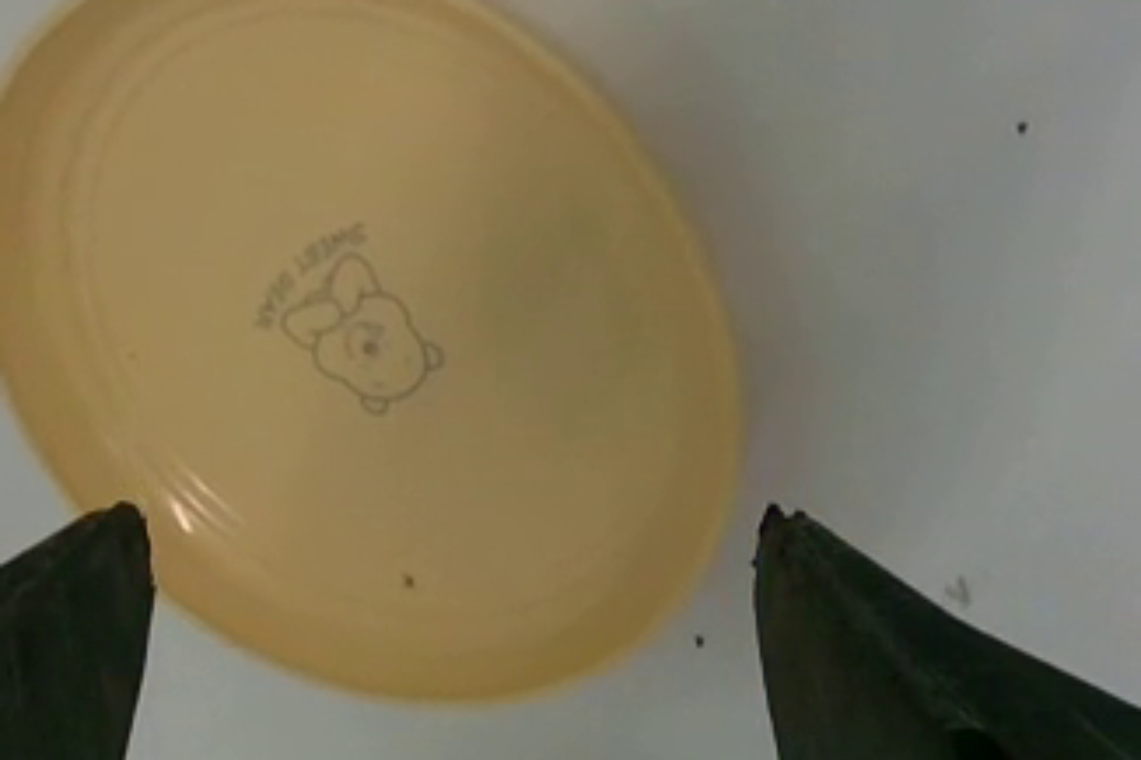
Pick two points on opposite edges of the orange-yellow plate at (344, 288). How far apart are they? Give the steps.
Physical span ~ 19.6 cm
Edge pixels: (56, 17), (657, 619)
Span in the image = sqrt((657 - 56)**2 + (619 - 17)**2) = 851 px
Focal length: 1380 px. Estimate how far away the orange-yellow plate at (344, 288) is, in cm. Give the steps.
Distance = focal length * physical span / span in the image = 1380 * 19.6 / 851 = 31.8 cm
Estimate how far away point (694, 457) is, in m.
0.315
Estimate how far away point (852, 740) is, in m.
0.109
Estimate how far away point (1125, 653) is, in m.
0.308
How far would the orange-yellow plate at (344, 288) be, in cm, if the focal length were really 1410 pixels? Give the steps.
Distance = focal length * physical span / span in the image = 1410 * 19.6 / 851 = 32.5 cm
